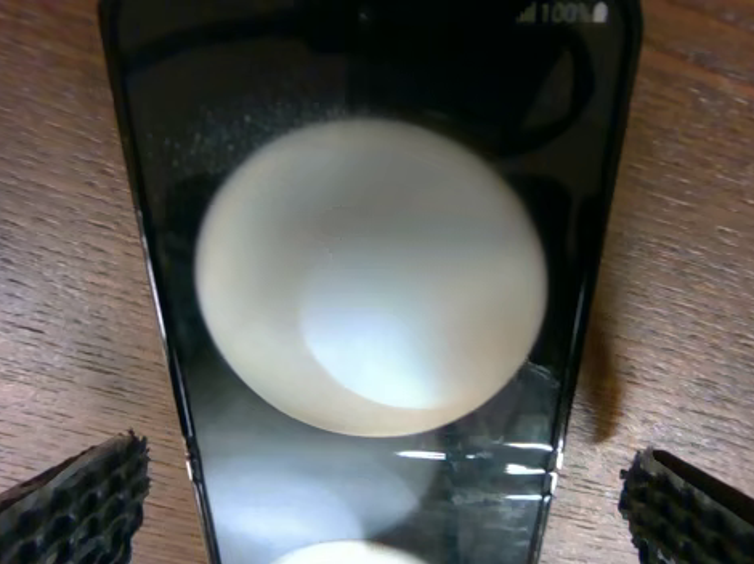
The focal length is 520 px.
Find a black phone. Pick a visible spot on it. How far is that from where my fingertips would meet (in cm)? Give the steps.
Where the fingertips would meet: at (391, 473), depth ≈ 9.5 cm
Black phone: at (504, 72), depth ≈ 7.3 cm
Forward = object depth - fingertip depth = 7.3 - 9.5 = -2.2 cm
Right of the fingertips ≈ 1.6 cm
Down from the fingertips ≈ -6.4 cm
Straight-line distance = √(forward² + right² + down²) = √((-2.2)² + 1.6² + (-6.4)²) = 7.0 cm
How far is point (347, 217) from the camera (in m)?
0.080
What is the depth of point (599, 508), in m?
0.115
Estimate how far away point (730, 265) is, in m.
0.090
